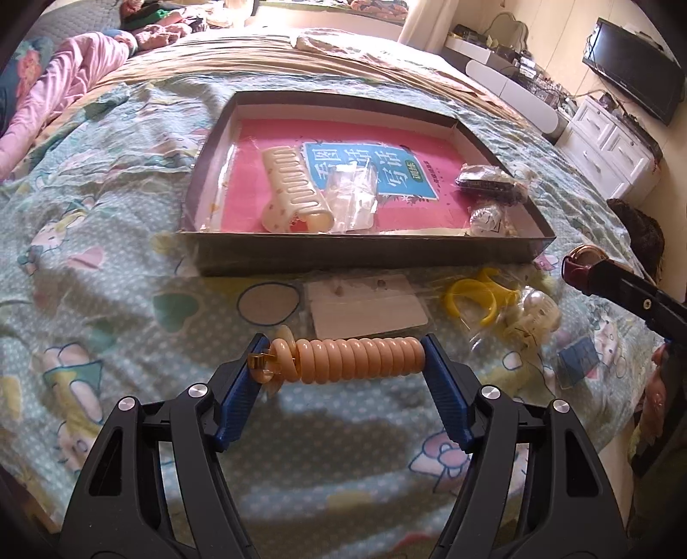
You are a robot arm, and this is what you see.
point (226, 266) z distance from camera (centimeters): 13.9
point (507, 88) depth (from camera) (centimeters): 126.9
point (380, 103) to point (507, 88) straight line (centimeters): 187.6
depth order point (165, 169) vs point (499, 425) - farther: point (165, 169)
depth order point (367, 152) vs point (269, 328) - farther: point (367, 152)
